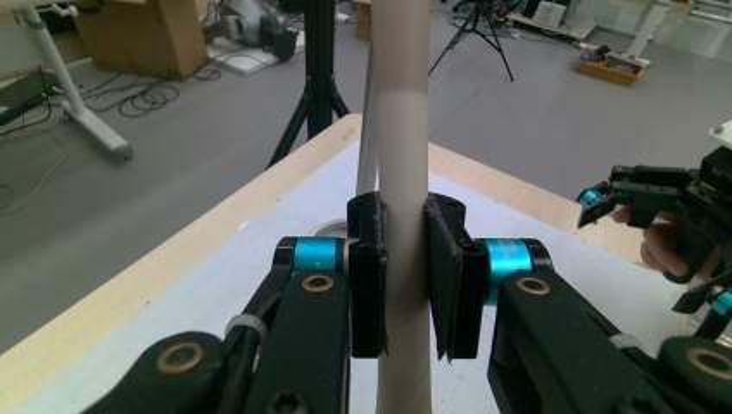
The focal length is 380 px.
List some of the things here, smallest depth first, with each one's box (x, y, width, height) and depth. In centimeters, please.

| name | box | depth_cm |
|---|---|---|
| black tripod | [268, 0, 81, 167] | 141.6 |
| brown cardboard box | [76, 0, 131, 79] | 184.3 |
| brown cardboard box | [578, 53, 66, 33] | 260.1 |

